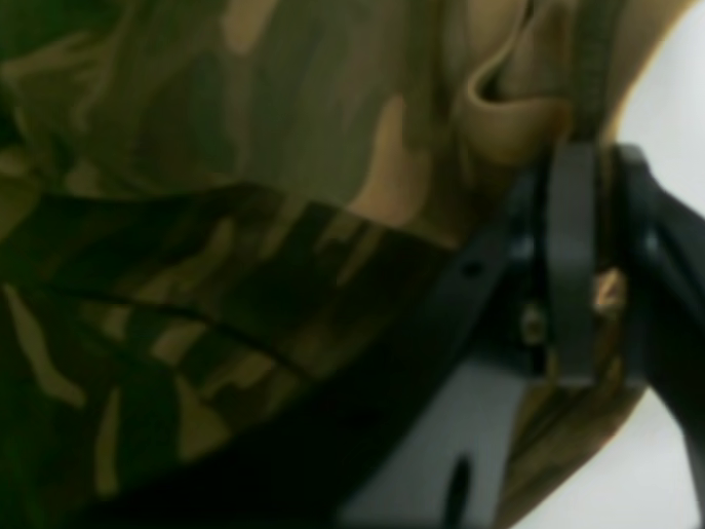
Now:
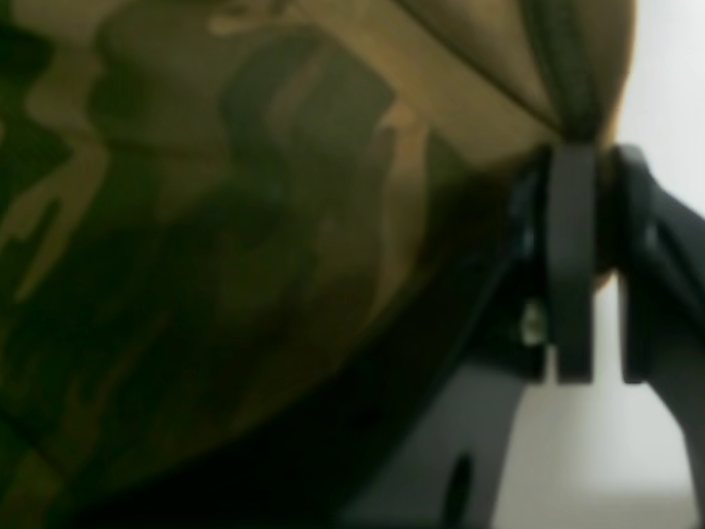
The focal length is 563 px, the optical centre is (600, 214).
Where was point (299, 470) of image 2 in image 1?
on the gripper
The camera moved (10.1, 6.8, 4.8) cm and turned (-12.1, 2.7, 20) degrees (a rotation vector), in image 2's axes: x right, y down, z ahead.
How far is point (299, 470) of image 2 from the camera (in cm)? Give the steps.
Same point in image 1: it moves with the camera, so can't triangulate
Depth ≈ 5.2 cm
